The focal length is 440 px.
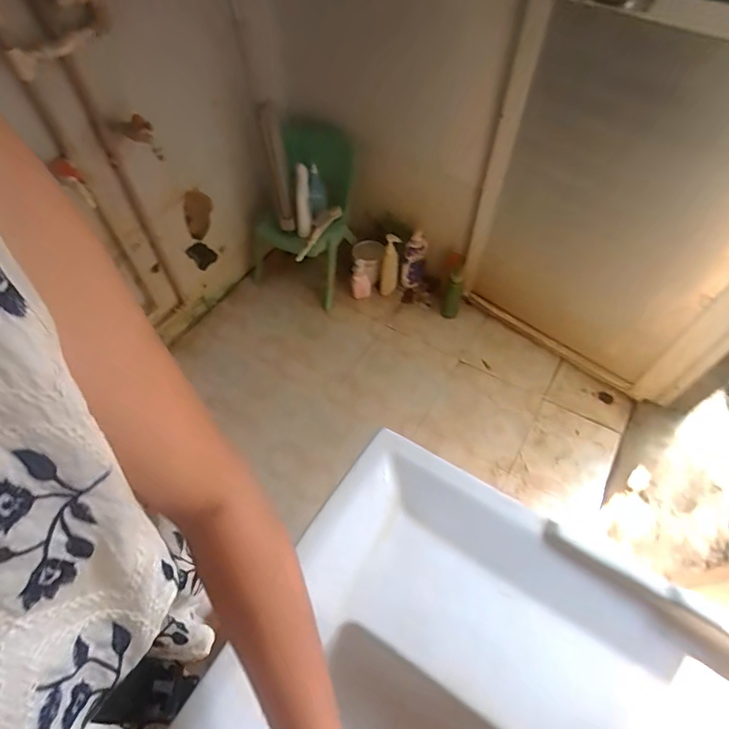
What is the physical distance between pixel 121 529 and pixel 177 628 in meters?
0.213

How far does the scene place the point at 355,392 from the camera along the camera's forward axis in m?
1.440

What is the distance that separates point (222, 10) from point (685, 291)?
1377 millimetres

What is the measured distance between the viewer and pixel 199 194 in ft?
4.410

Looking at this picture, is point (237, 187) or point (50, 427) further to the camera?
point (237, 187)

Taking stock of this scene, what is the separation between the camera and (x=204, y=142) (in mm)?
1335

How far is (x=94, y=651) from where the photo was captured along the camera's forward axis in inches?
8.64

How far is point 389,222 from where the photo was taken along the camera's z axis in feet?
5.714

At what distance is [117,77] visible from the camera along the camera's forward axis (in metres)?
1.280

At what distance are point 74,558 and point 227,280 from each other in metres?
1.511

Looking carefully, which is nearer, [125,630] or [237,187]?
[125,630]

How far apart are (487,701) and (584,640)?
10.5 centimetres

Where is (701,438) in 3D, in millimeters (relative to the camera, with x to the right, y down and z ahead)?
(1028, 227, 1337)

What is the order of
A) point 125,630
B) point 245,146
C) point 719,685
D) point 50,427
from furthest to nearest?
point 245,146 > point 719,685 > point 125,630 > point 50,427

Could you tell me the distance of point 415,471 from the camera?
472 millimetres

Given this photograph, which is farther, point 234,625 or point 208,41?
point 208,41

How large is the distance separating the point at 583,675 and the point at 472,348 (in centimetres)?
119.0

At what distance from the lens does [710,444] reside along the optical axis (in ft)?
4.357

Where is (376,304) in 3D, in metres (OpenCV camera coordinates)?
(0.046, -0.225, 1.656)

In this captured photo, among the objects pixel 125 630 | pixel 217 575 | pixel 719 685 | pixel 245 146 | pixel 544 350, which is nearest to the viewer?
pixel 125 630

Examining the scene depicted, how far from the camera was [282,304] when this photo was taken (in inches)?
66.41

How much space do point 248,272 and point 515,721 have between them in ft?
5.301

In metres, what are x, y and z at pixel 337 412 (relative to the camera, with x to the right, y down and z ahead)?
(-0.086, 0.152, 1.397)
